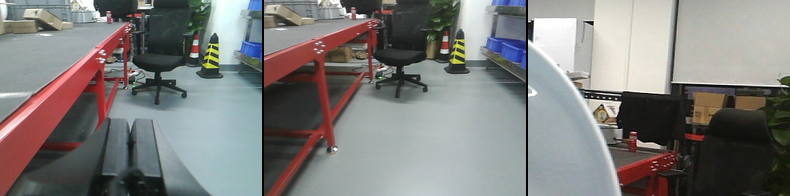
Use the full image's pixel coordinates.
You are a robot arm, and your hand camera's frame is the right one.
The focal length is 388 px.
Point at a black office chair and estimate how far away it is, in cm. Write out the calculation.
Pixel: (728, 172)
Endpoints: (692, 174), (762, 185)
Span in the image = √((762 - 692)² + (185 - 174)²) = 71 px
True span ≈ 40.2 cm
Depth = focal length × true span / span in the image = 388 × 40.2 / 71 = 219.7 cm
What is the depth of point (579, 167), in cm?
15.0
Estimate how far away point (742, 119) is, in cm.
214.1
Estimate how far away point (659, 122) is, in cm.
251.5
